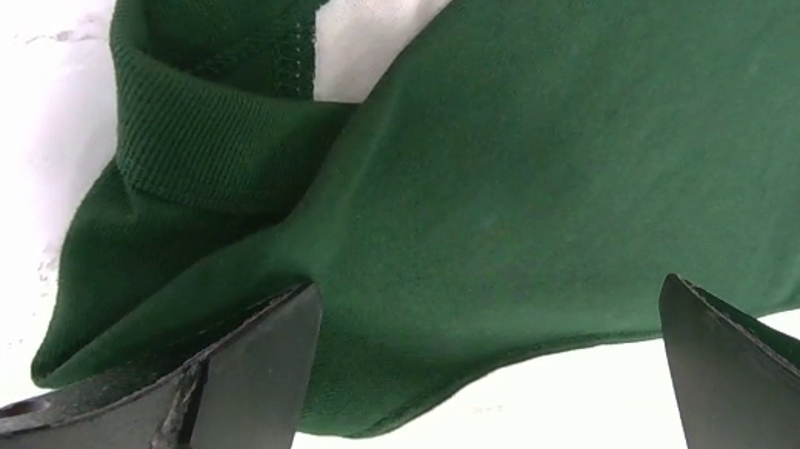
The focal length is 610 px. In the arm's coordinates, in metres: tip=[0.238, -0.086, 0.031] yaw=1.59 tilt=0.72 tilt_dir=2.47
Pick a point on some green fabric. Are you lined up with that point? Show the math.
Green fabric: at (700, 80)
Going straight down, the gripper lands at: (450, 268)
Offset right in the picture ≈ 0.092 m
Offset up in the picture ≈ 0.044 m
Picture right, in the arm's axes = (cos(yaw), sin(yaw)) = (cos(1.59), sin(1.59)) = (-0.019, 1.000)
Picture up, in the arm's axes = (-sin(yaw), cos(yaw)) = (-1.000, -0.019)
Move = offset right × picture right + offset up × picture up = 0.092 × (-0.019, 1.000) + 0.044 × (-1.000, -0.019) = (-0.046, 0.091) m
Target = tip + move = (0.238, -0.086) + (-0.046, 0.091) = (0.192, 0.005) m
Length of the move = √((-0.046)² + 0.091²) = 0.102 m
Lined up (within 0.02 m)? 0.102 ≥ 0.02, so no
